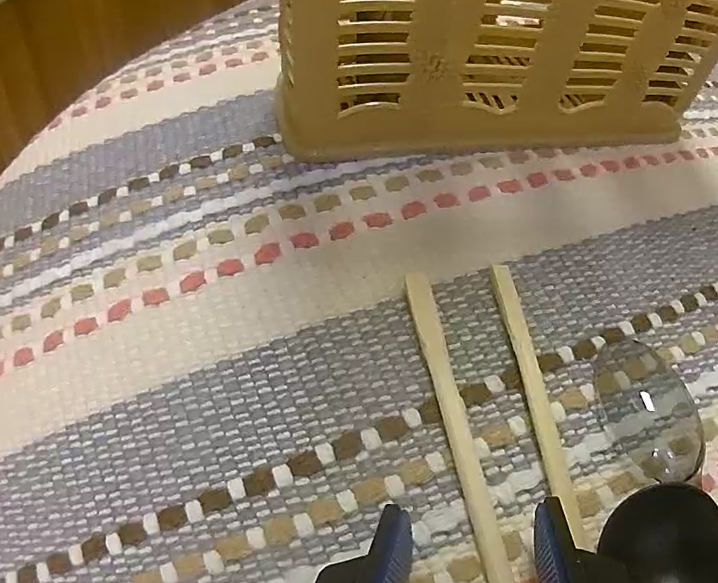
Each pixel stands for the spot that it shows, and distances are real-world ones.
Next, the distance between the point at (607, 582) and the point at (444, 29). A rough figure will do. 16 cm.
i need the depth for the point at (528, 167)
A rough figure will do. 20 cm.
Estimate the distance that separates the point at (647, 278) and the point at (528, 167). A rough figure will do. 6 cm.
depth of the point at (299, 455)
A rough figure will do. 14 cm.
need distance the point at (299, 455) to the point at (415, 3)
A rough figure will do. 14 cm.
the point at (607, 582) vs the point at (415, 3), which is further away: The point at (415, 3).
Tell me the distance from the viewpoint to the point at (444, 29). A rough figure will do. 16 cm.
